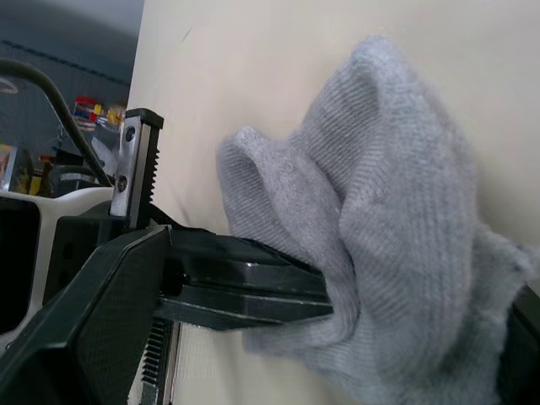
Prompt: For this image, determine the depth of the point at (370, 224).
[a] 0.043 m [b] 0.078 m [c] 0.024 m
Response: [b] 0.078 m

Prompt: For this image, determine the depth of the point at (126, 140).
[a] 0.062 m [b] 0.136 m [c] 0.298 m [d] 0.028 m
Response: [b] 0.136 m

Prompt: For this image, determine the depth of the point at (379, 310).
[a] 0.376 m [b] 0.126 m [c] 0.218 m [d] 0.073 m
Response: [d] 0.073 m

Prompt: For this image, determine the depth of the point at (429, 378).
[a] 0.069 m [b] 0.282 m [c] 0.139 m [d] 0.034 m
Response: [a] 0.069 m

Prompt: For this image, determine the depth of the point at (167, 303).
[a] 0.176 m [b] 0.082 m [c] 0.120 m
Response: [c] 0.120 m

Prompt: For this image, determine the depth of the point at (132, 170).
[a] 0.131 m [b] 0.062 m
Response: [a] 0.131 m

